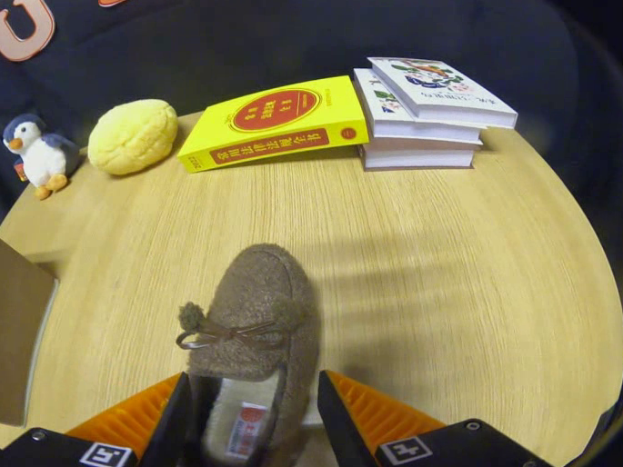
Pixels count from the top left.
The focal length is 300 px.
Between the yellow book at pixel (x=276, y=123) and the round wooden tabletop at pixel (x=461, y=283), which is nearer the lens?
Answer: Looking at the round wooden tabletop at pixel (x=461, y=283) and the yellow book at pixel (x=276, y=123), the camera sits closer to the round wooden tabletop.
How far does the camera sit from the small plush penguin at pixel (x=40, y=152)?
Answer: The estimated depth of the small plush penguin at pixel (x=40, y=152) from the camera is 40.7 cm.
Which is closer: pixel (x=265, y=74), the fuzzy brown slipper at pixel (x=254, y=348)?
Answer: For pixel (x=265, y=74) versus the fuzzy brown slipper at pixel (x=254, y=348), closer to the camera is the fuzzy brown slipper at pixel (x=254, y=348).
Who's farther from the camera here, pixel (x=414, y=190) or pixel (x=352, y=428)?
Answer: In this photo, of pixel (x=414, y=190) and pixel (x=352, y=428), the more distant one is pixel (x=414, y=190).
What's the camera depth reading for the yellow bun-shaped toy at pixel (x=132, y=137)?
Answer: The distance from the camera to the yellow bun-shaped toy at pixel (x=132, y=137) is 38.2 cm.
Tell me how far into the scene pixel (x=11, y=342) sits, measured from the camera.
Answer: The camera is separated from pixel (x=11, y=342) by 19.0 cm.
